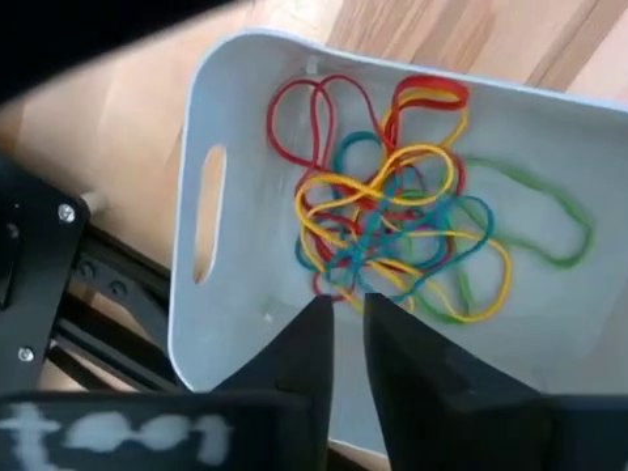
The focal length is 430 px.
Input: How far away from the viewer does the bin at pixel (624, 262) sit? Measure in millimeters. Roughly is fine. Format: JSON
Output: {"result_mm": 191}
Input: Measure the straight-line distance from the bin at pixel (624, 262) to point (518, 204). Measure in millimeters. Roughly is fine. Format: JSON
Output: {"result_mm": 54}
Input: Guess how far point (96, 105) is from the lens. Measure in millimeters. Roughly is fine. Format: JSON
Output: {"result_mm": 226}
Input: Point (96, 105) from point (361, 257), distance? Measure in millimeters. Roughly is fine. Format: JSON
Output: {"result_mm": 163}
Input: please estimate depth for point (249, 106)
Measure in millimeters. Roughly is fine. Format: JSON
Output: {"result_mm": 175}
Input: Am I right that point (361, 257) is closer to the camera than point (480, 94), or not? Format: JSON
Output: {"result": false}
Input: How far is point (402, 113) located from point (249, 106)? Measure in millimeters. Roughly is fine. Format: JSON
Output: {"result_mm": 69}
